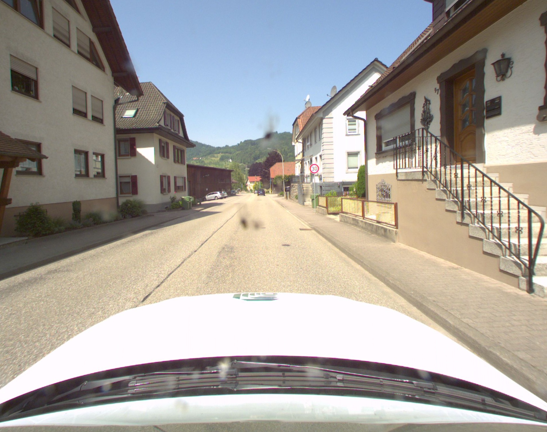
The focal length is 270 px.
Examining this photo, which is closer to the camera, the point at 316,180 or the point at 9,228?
the point at 9,228

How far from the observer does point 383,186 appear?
410 inches

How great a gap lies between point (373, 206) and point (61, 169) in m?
12.2

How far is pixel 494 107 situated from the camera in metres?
5.39

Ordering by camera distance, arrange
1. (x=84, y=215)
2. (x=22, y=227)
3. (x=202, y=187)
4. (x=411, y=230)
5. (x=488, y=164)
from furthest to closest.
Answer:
(x=202, y=187) → (x=84, y=215) → (x=22, y=227) → (x=411, y=230) → (x=488, y=164)

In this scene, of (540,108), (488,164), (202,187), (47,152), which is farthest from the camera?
(202,187)

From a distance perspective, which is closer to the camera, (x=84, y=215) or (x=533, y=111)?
(x=533, y=111)

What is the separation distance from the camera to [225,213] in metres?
17.8

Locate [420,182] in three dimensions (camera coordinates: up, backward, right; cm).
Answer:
(72, -603, 307)

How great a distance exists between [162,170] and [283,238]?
56.3 ft

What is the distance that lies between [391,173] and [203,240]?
22.2ft

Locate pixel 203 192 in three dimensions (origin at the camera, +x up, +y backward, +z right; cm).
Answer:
(501, -5695, -1498)

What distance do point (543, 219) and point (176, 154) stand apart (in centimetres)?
2551

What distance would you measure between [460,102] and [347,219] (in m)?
5.42

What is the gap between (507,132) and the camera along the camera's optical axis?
17.1 feet

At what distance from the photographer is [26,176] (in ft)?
29.5

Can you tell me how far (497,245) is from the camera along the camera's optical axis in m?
4.25

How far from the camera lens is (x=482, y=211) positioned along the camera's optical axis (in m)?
4.70

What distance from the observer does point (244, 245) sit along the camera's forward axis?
7.56 meters

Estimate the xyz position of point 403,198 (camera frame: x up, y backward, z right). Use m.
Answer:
(0.44, -6.77, 3.05)

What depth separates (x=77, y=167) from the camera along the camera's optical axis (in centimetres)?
1183

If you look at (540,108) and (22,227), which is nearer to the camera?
(540,108)

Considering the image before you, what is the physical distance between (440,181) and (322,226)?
5279mm
